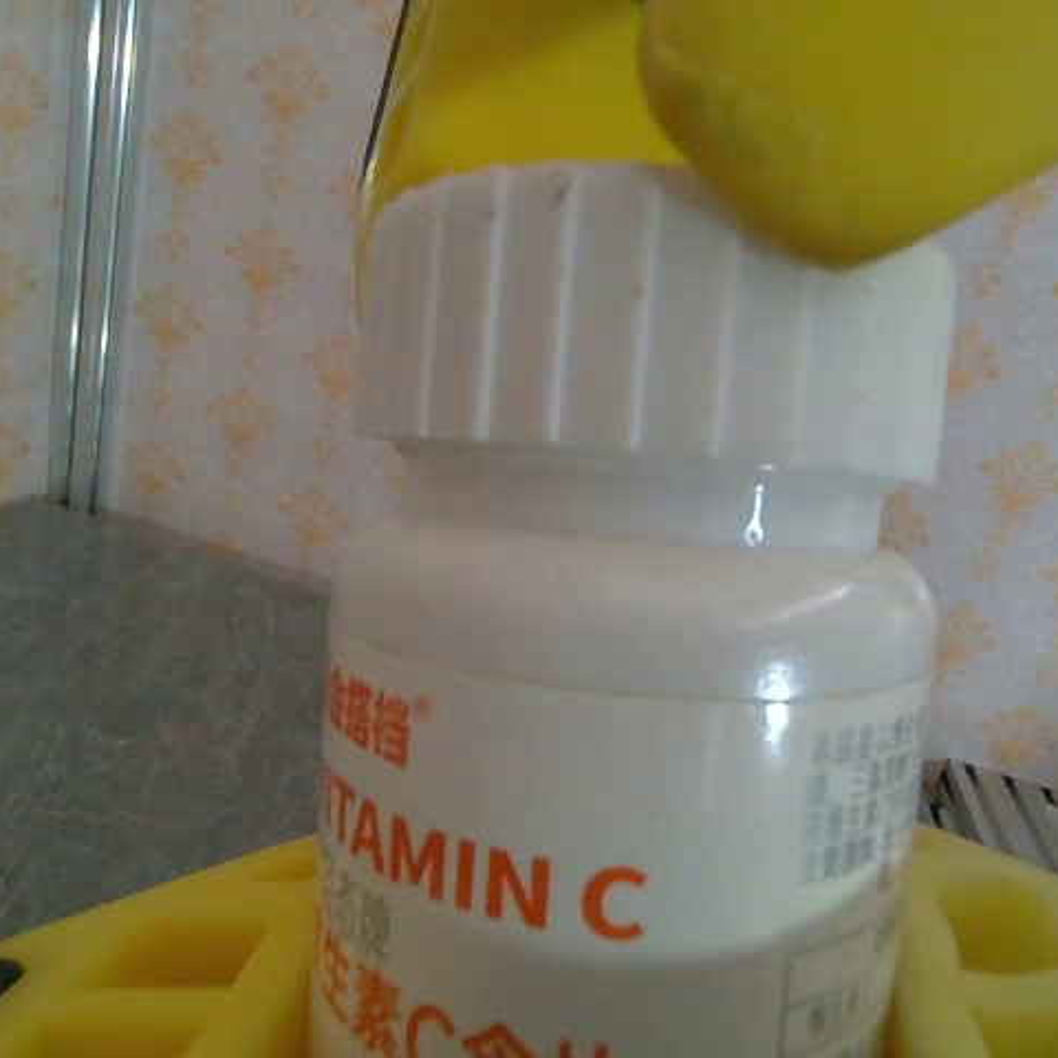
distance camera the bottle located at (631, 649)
5.0 cm
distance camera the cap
5.1 cm
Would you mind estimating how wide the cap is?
1.6 cm
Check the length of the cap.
4.1 cm
